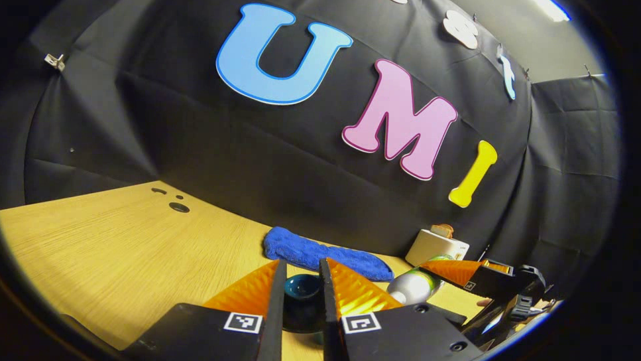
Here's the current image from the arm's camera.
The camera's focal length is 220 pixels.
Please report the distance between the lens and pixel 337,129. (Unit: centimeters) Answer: ~57.6 cm.
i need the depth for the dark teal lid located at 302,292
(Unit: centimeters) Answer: ~11.6 cm.
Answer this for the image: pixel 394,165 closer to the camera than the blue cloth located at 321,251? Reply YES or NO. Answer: NO.
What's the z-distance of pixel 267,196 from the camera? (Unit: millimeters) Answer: ~607 mm.
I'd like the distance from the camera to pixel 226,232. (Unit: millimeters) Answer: ~472 mm.
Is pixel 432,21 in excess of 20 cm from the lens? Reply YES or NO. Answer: YES.
